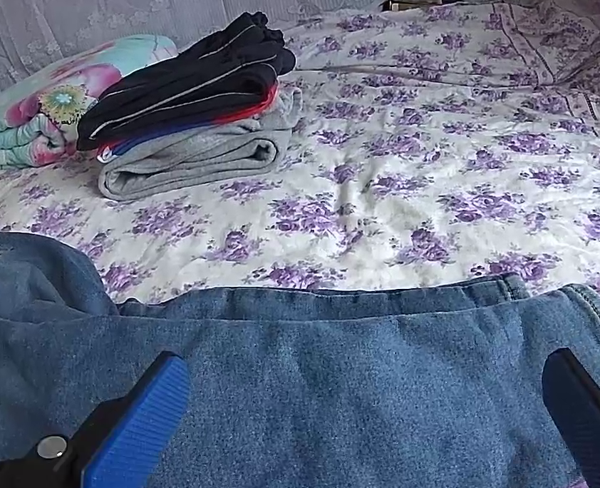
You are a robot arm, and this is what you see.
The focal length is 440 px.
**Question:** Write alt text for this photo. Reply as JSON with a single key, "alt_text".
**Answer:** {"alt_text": "Blue jeans lie between two gripper fingers on a floral sheet, with a stack of folded clothes behind them."}

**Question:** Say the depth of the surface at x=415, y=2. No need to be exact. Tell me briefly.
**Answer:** The depth is 0.76 metres.

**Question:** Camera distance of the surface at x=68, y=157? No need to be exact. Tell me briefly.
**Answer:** Its depth is about 0.62 metres.

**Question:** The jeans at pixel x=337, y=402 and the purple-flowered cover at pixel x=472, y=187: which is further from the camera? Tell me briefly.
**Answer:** The more distant is the purple-flowered cover.

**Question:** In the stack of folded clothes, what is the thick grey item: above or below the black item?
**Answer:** Below the black item

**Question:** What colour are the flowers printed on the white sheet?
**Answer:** The flowers on the white sheet are purple.

